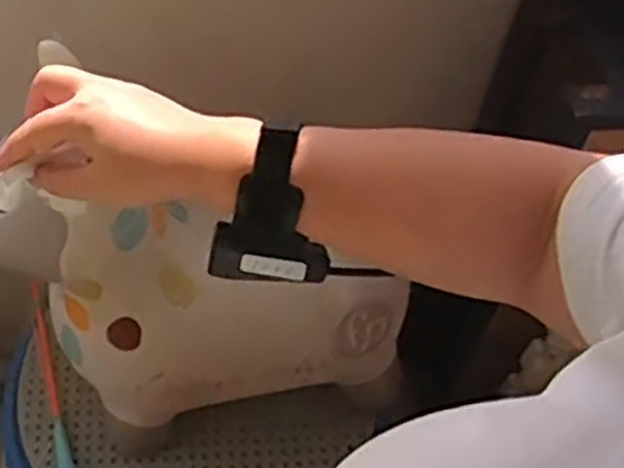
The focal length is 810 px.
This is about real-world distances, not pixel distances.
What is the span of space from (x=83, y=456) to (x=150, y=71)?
514 millimetres

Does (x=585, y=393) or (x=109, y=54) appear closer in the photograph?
(x=585, y=393)

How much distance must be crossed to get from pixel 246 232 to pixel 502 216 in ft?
0.459

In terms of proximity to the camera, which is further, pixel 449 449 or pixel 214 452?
pixel 214 452

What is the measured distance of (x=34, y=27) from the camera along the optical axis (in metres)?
1.071

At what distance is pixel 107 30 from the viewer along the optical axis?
1.060 metres

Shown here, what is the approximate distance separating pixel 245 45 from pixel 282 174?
25.30 inches

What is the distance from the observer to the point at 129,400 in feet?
3.033

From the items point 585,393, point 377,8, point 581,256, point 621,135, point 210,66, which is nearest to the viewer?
point 585,393

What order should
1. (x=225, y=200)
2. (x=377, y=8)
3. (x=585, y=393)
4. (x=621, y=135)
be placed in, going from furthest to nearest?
(x=377, y=8)
(x=621, y=135)
(x=225, y=200)
(x=585, y=393)

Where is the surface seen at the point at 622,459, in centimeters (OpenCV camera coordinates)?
(8.4, 6.2, 25.6)

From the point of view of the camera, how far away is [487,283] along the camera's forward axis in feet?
1.474

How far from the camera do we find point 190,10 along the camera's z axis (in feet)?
3.322

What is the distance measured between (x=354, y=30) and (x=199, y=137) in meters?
0.597

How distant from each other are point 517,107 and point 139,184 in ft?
1.897

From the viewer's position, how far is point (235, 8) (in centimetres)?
100.0

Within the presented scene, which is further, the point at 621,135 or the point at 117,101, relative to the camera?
the point at 621,135

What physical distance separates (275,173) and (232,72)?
667 mm

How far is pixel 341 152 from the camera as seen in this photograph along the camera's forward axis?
437mm

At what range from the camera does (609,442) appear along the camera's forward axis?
0.262m

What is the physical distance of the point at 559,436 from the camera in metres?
0.273

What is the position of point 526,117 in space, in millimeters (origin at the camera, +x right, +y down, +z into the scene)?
(229, -132, 934)

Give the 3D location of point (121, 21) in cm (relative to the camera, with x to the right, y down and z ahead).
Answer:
(-25.7, -28.7, 104.8)
